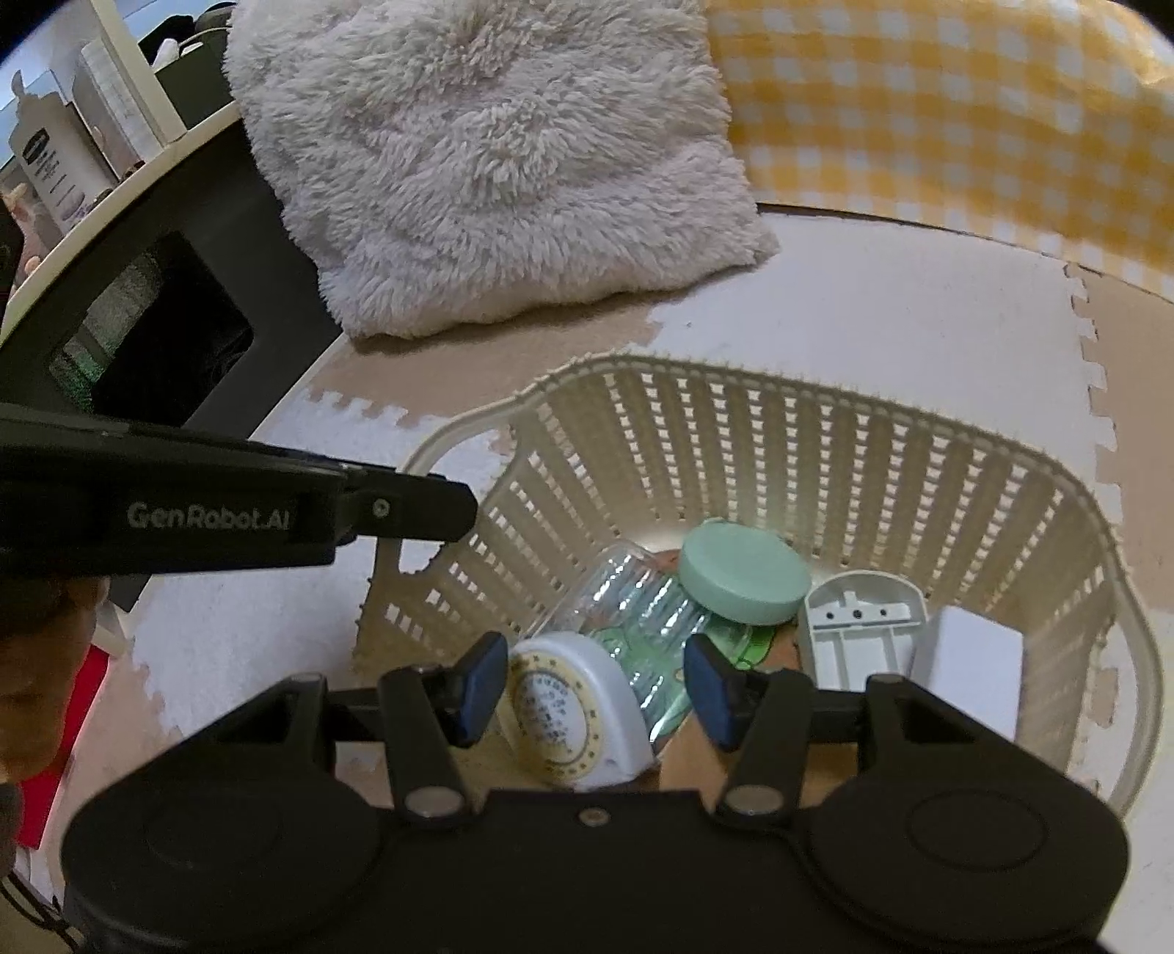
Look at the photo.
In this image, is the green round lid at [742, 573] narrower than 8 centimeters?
Yes
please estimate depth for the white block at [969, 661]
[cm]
Approx. 13.1 centimeters
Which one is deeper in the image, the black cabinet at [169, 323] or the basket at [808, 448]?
The black cabinet
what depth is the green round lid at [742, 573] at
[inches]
Approx. 7.3 inches
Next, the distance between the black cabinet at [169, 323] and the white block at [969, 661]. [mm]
Approx. 557 millimeters
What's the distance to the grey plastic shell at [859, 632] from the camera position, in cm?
Approx. 17.3 centimeters
